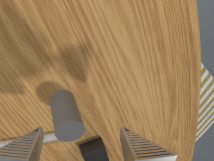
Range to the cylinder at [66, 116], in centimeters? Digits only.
14.7
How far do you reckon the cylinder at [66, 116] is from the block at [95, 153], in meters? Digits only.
0.096
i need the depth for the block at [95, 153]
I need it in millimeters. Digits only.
220
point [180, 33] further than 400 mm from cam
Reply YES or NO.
NO.
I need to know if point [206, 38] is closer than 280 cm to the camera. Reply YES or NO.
YES.
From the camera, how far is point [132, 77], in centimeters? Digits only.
19.8
